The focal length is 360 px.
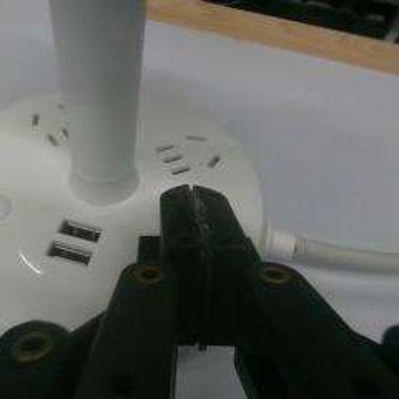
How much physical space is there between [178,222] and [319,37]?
312mm

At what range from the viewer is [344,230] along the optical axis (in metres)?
0.175

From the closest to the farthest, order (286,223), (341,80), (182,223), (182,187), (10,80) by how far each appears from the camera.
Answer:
(182,223), (182,187), (286,223), (10,80), (341,80)

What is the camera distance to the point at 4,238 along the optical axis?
0.343ft

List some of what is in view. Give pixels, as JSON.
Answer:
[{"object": "white cable", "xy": [384, 258]}]

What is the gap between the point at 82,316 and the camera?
9.0 cm

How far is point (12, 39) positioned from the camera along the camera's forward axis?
0.224 meters

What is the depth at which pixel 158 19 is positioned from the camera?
0.305 meters

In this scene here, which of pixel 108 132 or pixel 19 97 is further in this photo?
pixel 19 97

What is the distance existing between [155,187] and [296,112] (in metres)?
0.130

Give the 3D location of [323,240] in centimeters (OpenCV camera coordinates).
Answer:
(5.4, 1.8, 16.9)

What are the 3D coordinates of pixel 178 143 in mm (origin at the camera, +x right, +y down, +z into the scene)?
(-9, -22, 145)

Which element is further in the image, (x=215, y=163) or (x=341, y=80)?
(x=341, y=80)

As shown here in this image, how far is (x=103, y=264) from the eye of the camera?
0.345ft

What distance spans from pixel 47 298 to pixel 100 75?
62mm

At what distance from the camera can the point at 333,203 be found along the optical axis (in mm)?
184

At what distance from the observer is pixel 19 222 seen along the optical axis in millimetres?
109

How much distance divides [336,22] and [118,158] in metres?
1.988
